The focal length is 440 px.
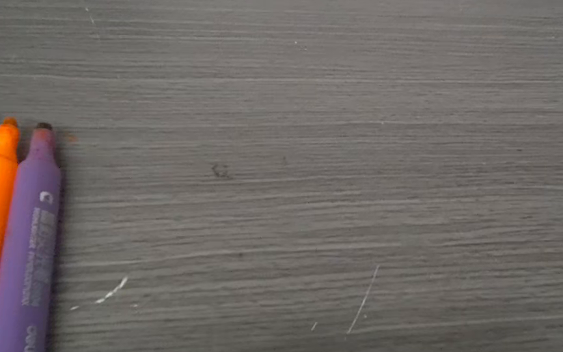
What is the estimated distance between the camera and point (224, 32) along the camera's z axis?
0.27 meters

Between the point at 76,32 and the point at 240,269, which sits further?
the point at 76,32

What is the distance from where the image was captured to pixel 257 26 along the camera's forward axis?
0.27 meters

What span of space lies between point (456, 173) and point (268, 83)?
0.361ft

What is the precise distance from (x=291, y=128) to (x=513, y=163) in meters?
0.11

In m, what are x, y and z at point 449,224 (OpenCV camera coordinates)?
(0.075, 0.020, 0.184)

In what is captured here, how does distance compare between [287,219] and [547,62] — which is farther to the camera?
[547,62]

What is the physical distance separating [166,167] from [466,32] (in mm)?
196

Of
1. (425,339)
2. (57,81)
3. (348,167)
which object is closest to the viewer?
(425,339)

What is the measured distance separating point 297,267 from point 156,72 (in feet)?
0.44

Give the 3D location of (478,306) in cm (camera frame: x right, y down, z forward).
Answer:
(7.8, 4.8, 16.2)

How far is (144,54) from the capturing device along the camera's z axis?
26.2 centimetres

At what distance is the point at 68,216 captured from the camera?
20.2 centimetres

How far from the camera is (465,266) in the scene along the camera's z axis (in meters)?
0.17

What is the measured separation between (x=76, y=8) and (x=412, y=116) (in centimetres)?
20.8

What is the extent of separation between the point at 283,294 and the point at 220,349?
28 millimetres

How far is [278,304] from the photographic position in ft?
0.56

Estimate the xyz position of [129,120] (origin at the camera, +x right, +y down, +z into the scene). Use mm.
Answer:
(-70, -25, 233)

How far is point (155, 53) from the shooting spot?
26.2cm

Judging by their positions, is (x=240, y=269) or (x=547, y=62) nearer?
(x=240, y=269)

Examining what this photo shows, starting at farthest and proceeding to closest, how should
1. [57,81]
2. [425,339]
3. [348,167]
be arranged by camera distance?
[57,81] > [348,167] > [425,339]

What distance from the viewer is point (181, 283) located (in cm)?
18.0

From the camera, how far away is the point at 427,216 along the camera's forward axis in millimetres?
188
